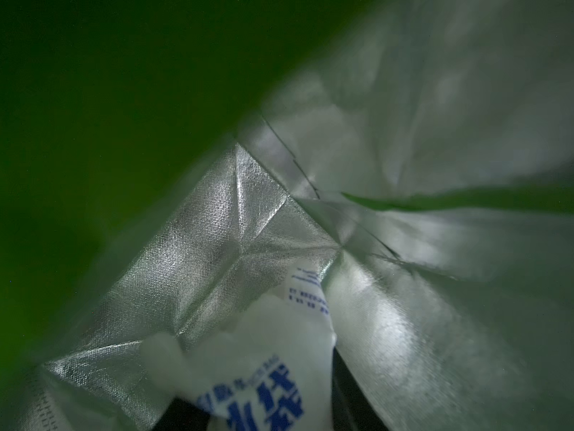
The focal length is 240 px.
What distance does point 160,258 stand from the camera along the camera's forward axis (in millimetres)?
204

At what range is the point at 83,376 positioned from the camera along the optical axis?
0.192 m

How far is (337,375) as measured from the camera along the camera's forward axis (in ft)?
0.225

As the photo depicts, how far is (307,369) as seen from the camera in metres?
0.069

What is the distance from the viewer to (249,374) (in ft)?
0.219

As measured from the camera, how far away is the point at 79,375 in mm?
191

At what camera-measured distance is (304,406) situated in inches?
2.46

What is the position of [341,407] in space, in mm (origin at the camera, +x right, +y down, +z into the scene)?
(13, 44, 61)

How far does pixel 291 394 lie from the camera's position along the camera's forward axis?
66mm

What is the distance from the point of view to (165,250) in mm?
204
